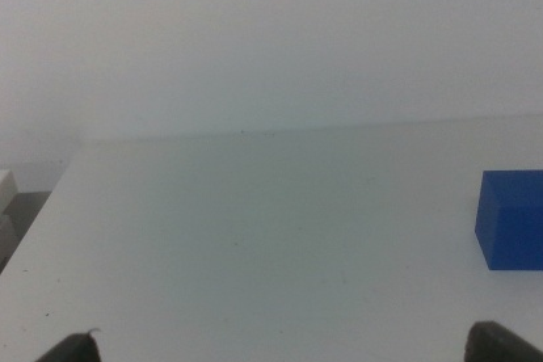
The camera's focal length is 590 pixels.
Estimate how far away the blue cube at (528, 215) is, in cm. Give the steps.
True size ≈ 6.9 cm
Edges: (528, 171), (528, 270)
Apparent size = 270 − 171 = 99 px
Depth = focal length × true size / apparent size = 590 × 6.9 / 99 = 41.1 cm
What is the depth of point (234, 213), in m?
0.50
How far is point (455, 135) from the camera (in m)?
0.59
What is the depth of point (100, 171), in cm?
58.7
